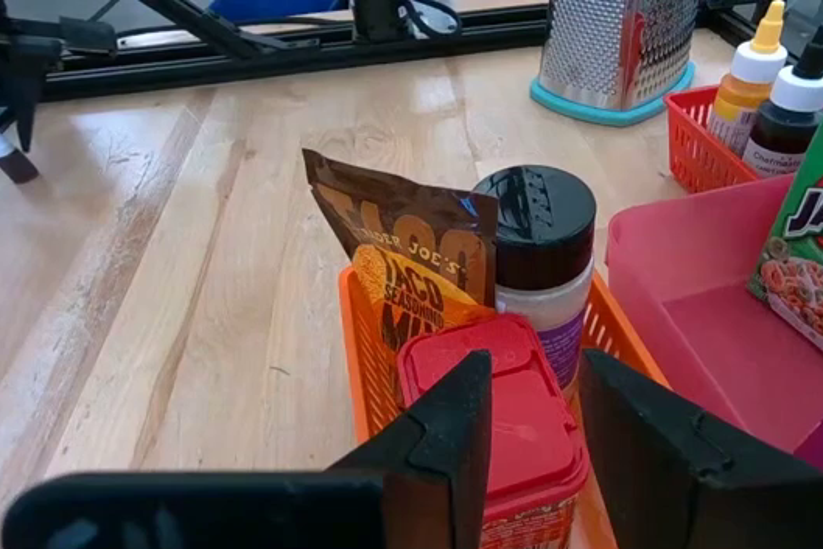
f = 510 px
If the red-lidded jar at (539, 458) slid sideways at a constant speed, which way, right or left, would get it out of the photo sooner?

Right.

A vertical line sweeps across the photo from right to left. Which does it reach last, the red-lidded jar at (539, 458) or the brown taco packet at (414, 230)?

The brown taco packet.

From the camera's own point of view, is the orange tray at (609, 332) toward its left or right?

Right.

